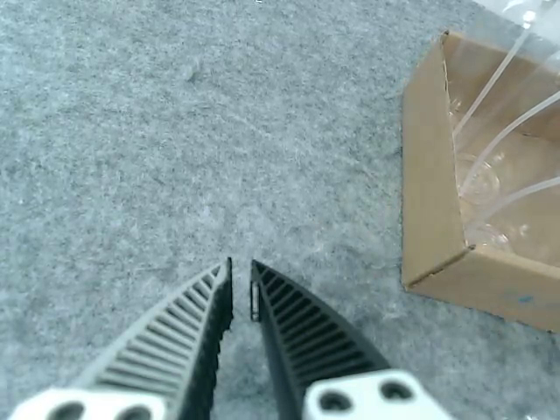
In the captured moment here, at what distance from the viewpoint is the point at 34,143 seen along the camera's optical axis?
0.208m

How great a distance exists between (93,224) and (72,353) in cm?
6.0

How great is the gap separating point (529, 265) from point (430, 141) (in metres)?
0.092

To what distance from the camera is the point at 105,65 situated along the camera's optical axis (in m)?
0.243

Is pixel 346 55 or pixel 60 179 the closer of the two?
pixel 60 179

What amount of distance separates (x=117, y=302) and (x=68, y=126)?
0.106 metres

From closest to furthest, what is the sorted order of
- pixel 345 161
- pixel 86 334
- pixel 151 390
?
pixel 151 390, pixel 86 334, pixel 345 161

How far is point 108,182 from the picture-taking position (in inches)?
8.07

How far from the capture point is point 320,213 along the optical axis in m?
0.223

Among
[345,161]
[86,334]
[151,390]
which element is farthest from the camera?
[345,161]

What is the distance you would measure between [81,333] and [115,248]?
0.132ft

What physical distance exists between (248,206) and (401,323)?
10.0cm

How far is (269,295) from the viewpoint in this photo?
0.117 metres

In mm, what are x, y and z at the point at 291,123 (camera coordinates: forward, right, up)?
(254, 9, 59)

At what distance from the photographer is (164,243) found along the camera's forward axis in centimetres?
19.5

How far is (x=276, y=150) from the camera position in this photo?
23.9cm

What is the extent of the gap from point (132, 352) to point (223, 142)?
6.19 inches

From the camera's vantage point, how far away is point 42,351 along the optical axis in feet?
0.538

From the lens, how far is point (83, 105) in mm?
225

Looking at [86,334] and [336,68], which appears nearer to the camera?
[86,334]

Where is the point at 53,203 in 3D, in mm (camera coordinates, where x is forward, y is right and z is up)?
(194, -110, 6)

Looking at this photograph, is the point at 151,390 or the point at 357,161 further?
the point at 357,161

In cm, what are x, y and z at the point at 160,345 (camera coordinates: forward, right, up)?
(9.9, -3.0, -3.3)
